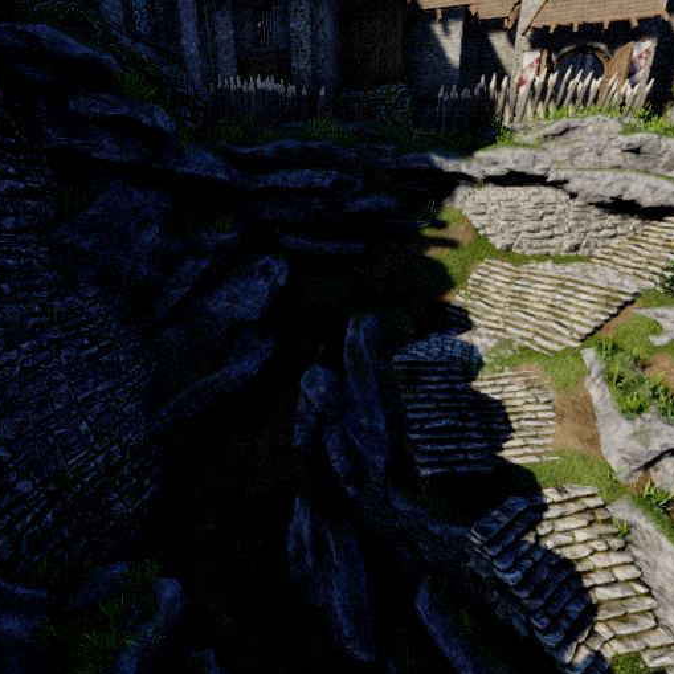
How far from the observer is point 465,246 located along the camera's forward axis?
18558 millimetres

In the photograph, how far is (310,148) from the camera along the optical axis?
1545 cm

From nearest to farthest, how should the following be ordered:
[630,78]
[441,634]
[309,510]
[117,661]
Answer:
[117,661]
[441,634]
[309,510]
[630,78]

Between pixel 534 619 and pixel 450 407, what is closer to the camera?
pixel 534 619

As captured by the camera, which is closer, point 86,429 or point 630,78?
point 86,429

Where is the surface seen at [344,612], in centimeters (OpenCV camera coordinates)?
(21, 752, 1112)

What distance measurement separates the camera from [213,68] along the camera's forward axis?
71.9 ft

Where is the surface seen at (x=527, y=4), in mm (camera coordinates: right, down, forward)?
(9618, -16742, 22864)

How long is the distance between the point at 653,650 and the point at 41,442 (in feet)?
49.0

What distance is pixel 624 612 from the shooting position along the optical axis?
9649 mm

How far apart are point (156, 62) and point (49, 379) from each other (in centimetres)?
1007

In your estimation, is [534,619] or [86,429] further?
[86,429]

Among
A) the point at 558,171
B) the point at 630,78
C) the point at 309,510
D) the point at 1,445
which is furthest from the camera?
the point at 630,78

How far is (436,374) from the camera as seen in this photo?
13.9m

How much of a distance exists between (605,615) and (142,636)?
10387 mm

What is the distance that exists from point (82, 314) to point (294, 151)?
8846 millimetres

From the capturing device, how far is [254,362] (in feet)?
45.6

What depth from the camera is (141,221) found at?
1196 cm

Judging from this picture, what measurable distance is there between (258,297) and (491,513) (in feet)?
30.1

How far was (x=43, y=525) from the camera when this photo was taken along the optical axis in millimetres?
9567

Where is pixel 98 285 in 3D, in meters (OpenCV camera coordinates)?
(-6.53, -1.38, 11.45)

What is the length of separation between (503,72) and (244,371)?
81.4ft

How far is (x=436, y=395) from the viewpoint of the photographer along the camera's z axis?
1319 cm
